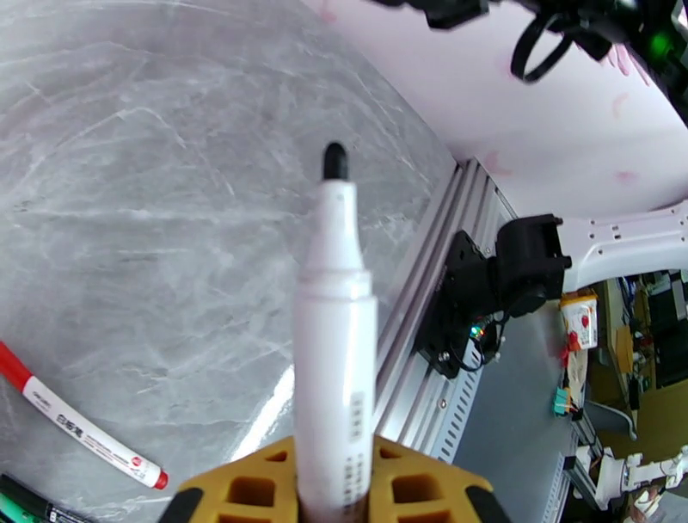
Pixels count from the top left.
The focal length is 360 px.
**Question:** distance from the white pen barrel @ (336, 360) to the red-capped pen @ (81, 430)? Say it as you would aloud.
**Answer:** twenty centimetres

**Question:** Please tell me whether the spot at pixel (130, 84) or the spot at pixel (607, 140) is farther from the camera.
**Answer:** the spot at pixel (607, 140)

**Question:** Along the optical axis, what's the offset from the red-capped pen @ (81, 430) to the spot at pixel (524, 349)? Say it as you would aloud.
**Answer:** thirty-five centimetres

**Question:** Camera distance of the spot at pixel (528, 480)? Say it as you would aloud.
**Answer:** forty-two centimetres

**Question:** What is the distance between the camera and the spot at pixel (160, 395)? Say it as you would aloud.
**Answer:** twenty centimetres

**Question:** What's the range from the camera to the white pen barrel @ (336, 360)? Say it as you would aloud.
**Answer:** five centimetres

